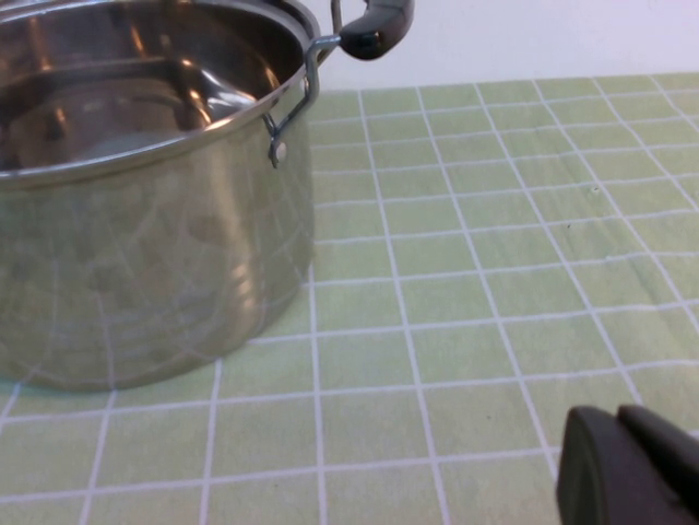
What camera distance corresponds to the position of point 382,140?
50.4 cm

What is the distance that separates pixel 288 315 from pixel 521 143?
0.802 feet

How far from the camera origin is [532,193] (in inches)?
17.82

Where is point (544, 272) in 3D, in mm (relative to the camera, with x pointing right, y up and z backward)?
(116, 2, -391)

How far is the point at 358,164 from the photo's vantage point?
480 millimetres

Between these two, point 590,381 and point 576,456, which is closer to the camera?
point 576,456

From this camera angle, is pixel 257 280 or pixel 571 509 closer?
pixel 571 509

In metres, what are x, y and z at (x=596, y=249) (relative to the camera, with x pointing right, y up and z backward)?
(0.152, 0.016, -0.407)

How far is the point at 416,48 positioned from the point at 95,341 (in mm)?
373

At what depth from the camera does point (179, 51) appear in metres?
0.411

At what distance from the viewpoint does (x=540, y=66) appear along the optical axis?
0.575 metres

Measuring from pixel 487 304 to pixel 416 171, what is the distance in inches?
5.52

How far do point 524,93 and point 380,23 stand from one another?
333mm

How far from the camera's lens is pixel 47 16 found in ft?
1.280

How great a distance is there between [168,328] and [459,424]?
0.143 m

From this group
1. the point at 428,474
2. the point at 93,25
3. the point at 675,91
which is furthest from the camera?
the point at 675,91

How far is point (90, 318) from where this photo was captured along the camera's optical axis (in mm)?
295

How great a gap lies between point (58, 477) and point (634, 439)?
0.261 metres

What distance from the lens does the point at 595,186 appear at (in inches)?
18.03

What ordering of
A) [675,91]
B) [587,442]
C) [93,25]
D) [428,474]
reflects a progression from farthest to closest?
1. [675,91]
2. [93,25]
3. [428,474]
4. [587,442]

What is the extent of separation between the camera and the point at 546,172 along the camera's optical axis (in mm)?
471

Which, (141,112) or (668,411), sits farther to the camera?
(141,112)

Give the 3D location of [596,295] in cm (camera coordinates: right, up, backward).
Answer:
(14.1, -1.1, -37.6)
